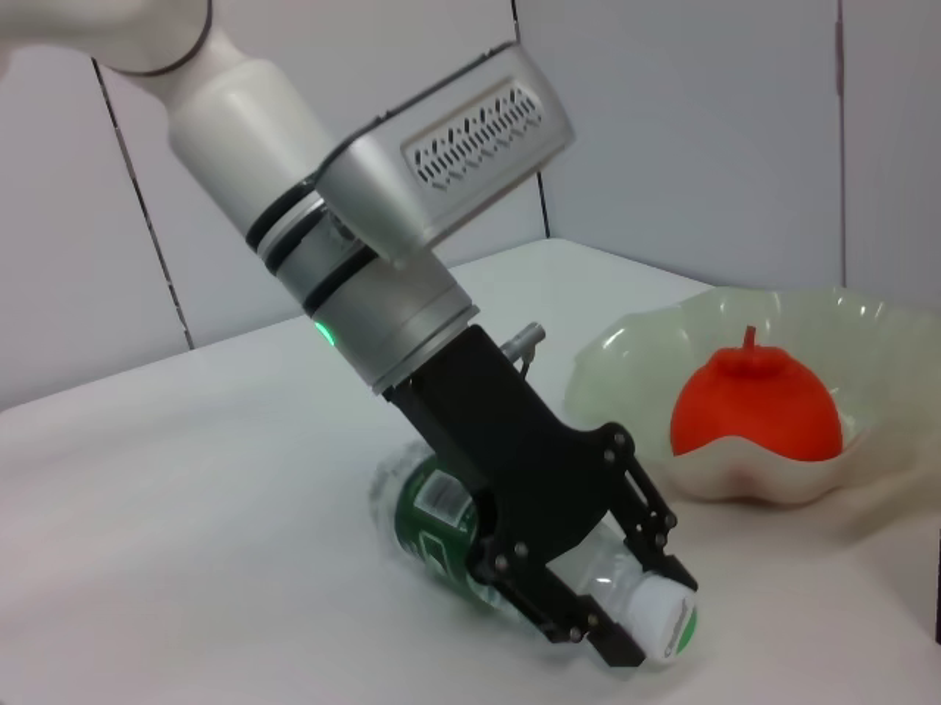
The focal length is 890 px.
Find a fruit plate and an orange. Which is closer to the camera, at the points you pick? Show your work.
Fruit plate: pixel (640, 366), depth ≈ 58.6 cm
Orange: pixel (756, 410), depth ≈ 46.4 cm
Compare the depths: 46.4 < 58.6
Closer: orange
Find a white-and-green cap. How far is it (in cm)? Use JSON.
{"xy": [665, 622], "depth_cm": 34.9}
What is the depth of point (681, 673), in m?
0.379
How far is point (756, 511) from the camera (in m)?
0.473
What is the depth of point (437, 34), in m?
0.875
